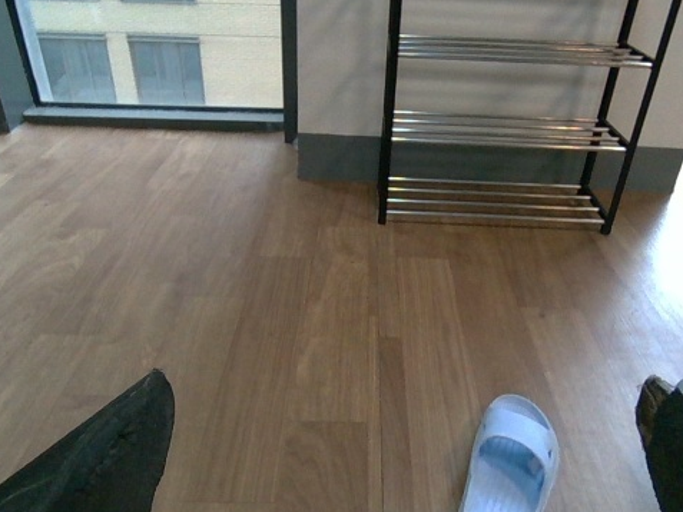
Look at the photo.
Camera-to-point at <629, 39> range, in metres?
Measured from the camera, the point at <629, 39> is 1.23 meters away.
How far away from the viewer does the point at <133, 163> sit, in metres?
The point at <133, 163> is at a depth of 1.49 meters.
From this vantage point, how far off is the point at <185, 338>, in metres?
The distance between the camera and the point at <185, 338> comes out to 0.88 meters.
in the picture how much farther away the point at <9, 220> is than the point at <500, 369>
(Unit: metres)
The point at <9, 220> sits deeper in the scene than the point at <500, 369>, by 0.39 meters.
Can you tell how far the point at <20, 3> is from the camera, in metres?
Seen from the camera, the point at <20, 3> lies at a depth of 1.75 meters.
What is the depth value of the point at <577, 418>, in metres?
The camera sees the point at <577, 418> at a depth of 0.75 meters.
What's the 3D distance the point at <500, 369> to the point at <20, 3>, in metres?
The real-world distance between the point at <500, 369> and the point at <20, 3> is approximately 1.78 meters.
